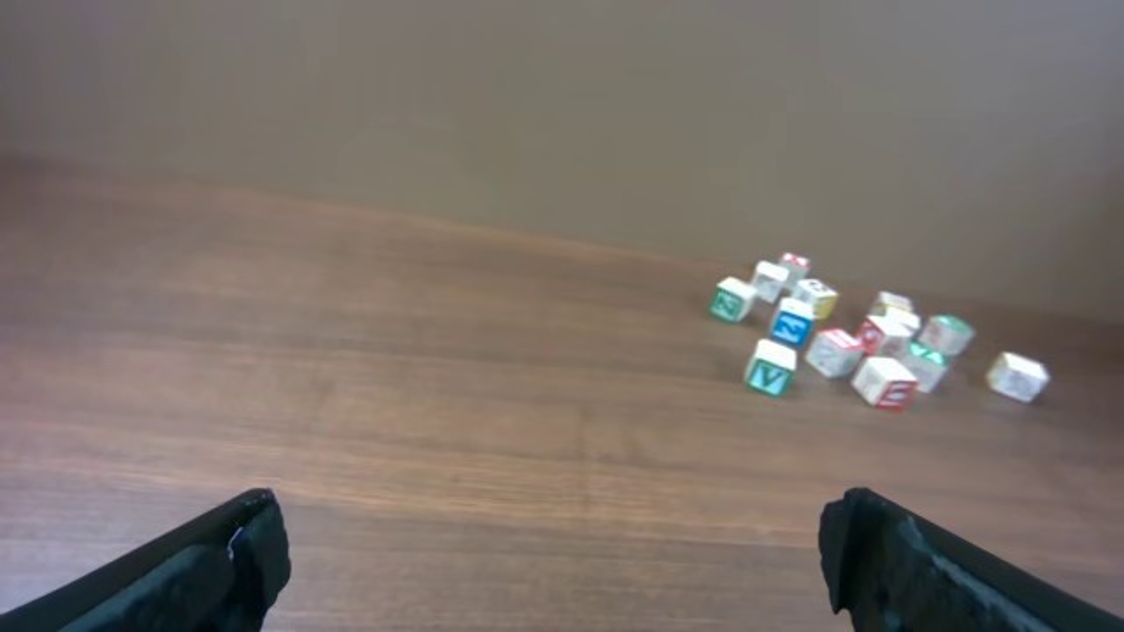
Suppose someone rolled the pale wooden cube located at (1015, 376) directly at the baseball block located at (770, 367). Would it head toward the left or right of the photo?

left

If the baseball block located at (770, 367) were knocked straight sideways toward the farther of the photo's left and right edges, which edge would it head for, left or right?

left

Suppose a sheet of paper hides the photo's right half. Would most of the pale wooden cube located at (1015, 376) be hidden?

yes

